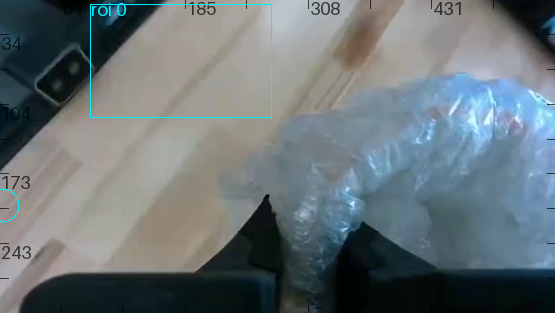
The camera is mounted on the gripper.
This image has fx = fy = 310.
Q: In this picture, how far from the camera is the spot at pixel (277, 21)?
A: Maybe 28.3 cm.
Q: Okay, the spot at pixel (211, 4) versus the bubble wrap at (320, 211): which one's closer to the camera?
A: The bubble wrap at (320, 211) is closest.
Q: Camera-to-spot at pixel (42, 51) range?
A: Around 21.3 cm.
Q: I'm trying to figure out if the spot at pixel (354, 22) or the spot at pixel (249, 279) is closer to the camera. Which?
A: That would be the spot at pixel (249, 279).
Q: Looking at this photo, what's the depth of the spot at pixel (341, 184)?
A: About 7.7 cm.
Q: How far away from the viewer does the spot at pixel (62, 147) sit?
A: Estimated at 21.9 cm.
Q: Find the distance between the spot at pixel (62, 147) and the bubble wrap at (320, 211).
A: Straight line: 22.0 cm.
